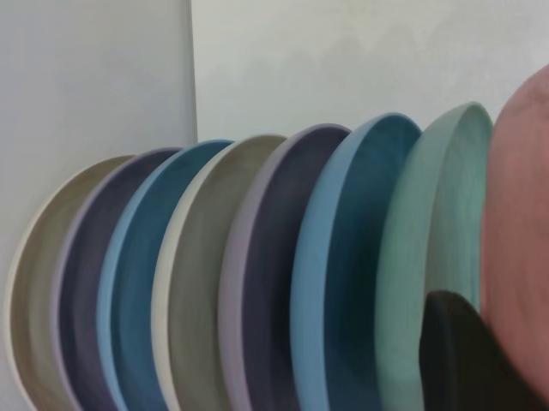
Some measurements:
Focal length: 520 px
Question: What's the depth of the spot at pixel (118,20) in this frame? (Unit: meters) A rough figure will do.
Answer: Looks like 0.42 meters.

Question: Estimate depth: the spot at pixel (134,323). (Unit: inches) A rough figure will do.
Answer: That's 10 inches.

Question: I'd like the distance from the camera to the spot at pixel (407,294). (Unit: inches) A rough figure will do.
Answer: The camera is 7 inches from the spot at pixel (407,294).

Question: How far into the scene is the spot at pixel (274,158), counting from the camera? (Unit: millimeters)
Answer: The camera is 244 millimeters from the spot at pixel (274,158).

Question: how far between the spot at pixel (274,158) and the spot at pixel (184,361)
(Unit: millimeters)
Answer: That's roughly 99 millimeters.

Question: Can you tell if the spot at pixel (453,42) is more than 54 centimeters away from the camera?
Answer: no

